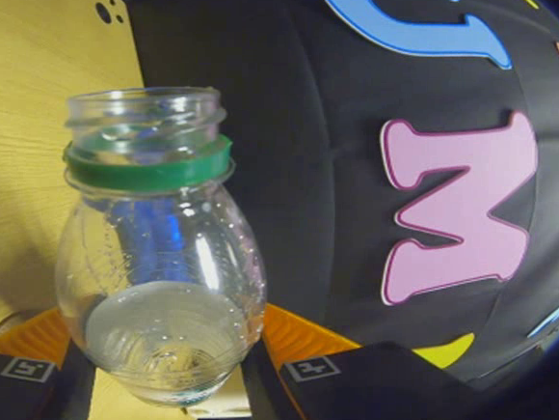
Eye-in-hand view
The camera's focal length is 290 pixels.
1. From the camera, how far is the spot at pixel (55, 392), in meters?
0.046 m
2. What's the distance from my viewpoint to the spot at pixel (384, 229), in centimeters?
40.9 cm
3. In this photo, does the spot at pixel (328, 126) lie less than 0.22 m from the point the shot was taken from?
nope
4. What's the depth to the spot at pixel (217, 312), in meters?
0.079 m
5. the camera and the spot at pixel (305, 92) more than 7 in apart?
yep
